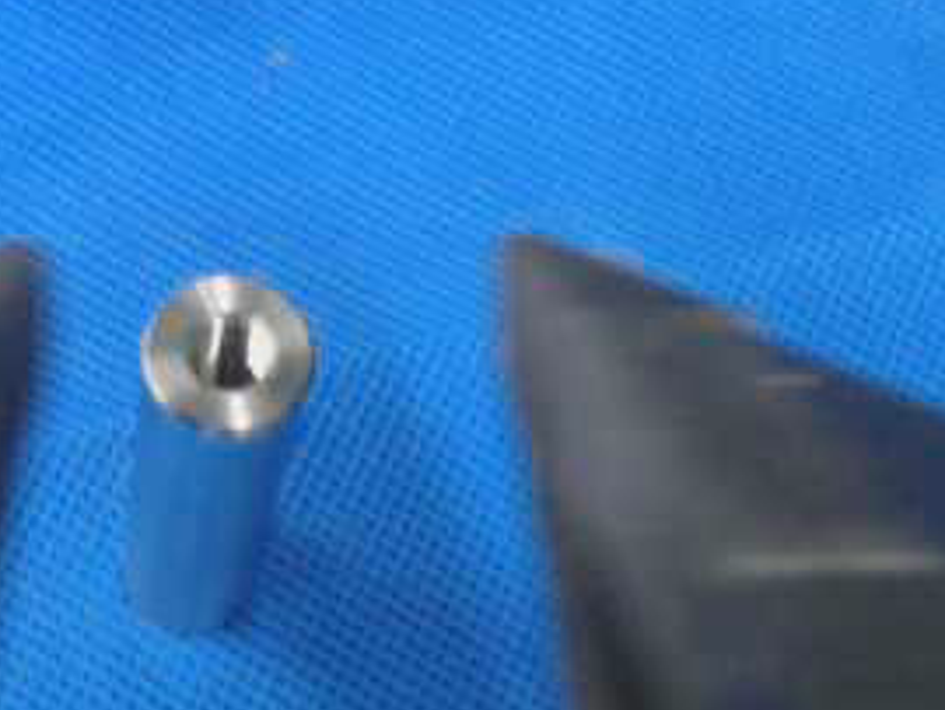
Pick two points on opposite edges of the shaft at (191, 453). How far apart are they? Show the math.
Real size ≈ 1.1 cm
Endpoints: (135, 449), (285, 462)
Size in the image = √((285 − 135)² + (462 − 449)²) = 151 px
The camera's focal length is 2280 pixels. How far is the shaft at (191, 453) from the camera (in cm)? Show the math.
Distance from the camera = focal length × real size / size in the image = 2280 × 1.1 / 151 = 16.6 cm
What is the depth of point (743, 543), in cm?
9.9
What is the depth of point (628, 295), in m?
0.137
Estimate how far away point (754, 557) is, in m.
0.098
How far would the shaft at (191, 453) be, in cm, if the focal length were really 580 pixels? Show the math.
Distance from the camera = focal length × real size / size in the image = 580 × 1.1 / 151 = 4.2 cm
